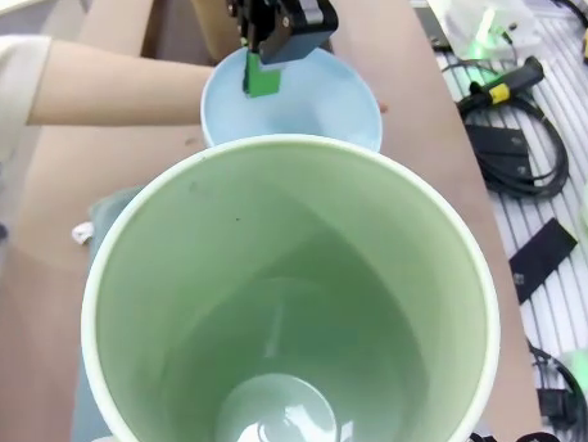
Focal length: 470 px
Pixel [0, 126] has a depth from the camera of 374 millimeters.
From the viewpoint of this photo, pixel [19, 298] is 479 millimeters away.
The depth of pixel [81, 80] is 383 millimeters.
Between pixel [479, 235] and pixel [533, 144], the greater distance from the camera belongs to pixel [533, 144].
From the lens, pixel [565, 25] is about 932 millimeters away.
